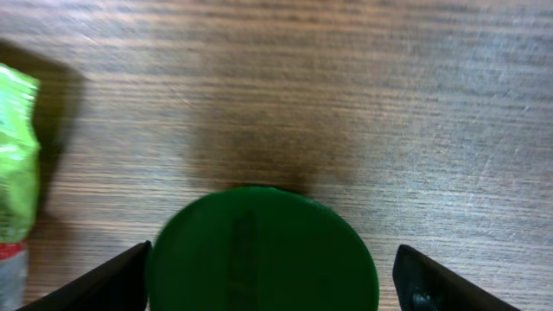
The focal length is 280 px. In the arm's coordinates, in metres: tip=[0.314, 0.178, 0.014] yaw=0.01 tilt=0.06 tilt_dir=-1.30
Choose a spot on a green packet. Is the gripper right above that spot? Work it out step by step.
Green packet: pixel (20, 147)
Going straight down, the gripper lands at: (273, 257)
Offset right in the image ≈ -0.085 m
Offset up in the image ≈ 0.034 m
Image right, in the arm's axes = (cos(yaw), sin(yaw)) = (cos(0.01), sin(0.01)) = (1.000, 0.010)
Image up, in the arm's axes = (-sin(yaw), cos(yaw)) = (-0.010, 1.000)
Move = offset right × image right + offset up × image up = -0.085 × (1.000, 0.010) + 0.034 × (-0.010, 1.000) = (-0.085, 0.033) m
Goal = tip + move = (0.314, 0.178) + (-0.085, 0.033) = (0.229, 0.211) m
Distance to move = √((-0.085)² + 0.033²) = 0.091 m
Lined up (within 0.02 m)? 0.091 ≥ 0.02, so no
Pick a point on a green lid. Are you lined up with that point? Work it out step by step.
Green lid: pixel (257, 250)
Going straight down, the gripper lands at: (273, 257)
Offset right in the image ≈ -0.005 m
Offset up in the image ≈ 0.009 m
Image right, in the arm's axes = (cos(yaw), sin(yaw)) = (cos(0.01), sin(0.01)) = (1.000, 0.010)
Image up, in the arm's axes = (-sin(yaw), cos(yaw)) = (-0.010, 1.000)
Move = offset right × image right + offset up × image up = -0.005 × (1.000, 0.010) + 0.009 × (-0.010, 1.000) = (-0.005, 0.009) m
Goal = tip + move = (0.314, 0.178) + (-0.005, 0.009) = (0.309, 0.187) m
Distance to move = √((-0.005)² + 0.009²) = 0.010 m
Lined up (within 0.02 m)? 0.010 < 0.02, so yes
